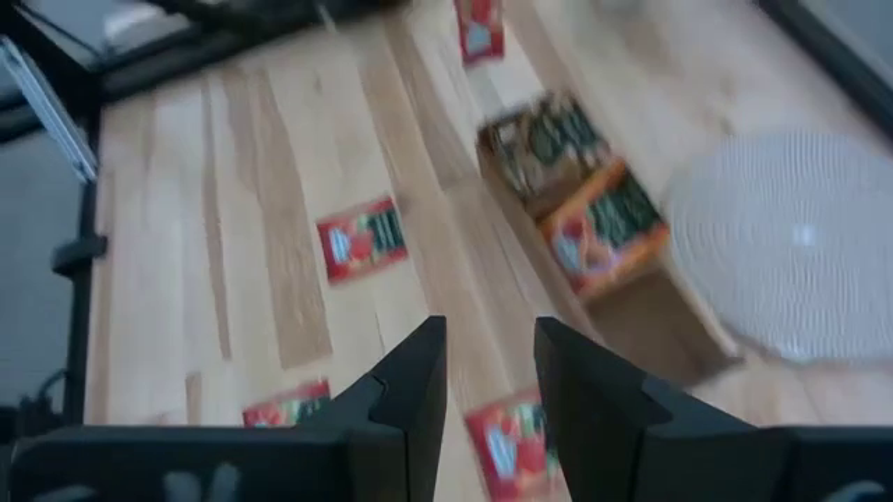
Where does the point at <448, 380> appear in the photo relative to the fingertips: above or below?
below

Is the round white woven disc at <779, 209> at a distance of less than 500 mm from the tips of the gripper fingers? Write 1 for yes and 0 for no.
1

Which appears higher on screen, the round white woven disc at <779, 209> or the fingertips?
the round white woven disc at <779, 209>

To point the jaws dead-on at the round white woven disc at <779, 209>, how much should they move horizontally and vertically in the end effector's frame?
right 250 mm, down 35 mm

